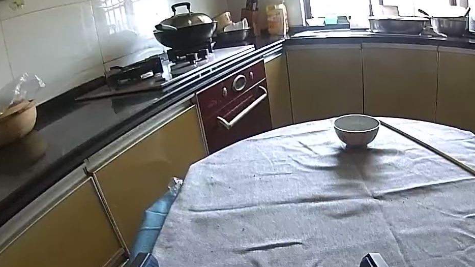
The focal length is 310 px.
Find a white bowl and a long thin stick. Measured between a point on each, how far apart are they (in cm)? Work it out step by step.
White bowl: pixel (355, 129), depth ≈ 73.7 cm
Long thin stick: pixel (466, 169), depth ≈ 57.6 cm
Gap in the image plane ≈ 23.9 cm
Depth gap = 73.7 − 57.6 = 16.1 cm
Distance = √(gap in the image plane² + depth gap²) = √(23.9² + 16.1²) = 28.8 cm
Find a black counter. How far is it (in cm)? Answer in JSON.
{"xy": [19, 156], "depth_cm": 55.9}
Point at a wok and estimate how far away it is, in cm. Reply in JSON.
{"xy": [185, 26], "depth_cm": 124.0}
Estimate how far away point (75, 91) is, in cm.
104.3
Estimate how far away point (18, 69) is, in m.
0.807
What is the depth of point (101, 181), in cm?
59.3
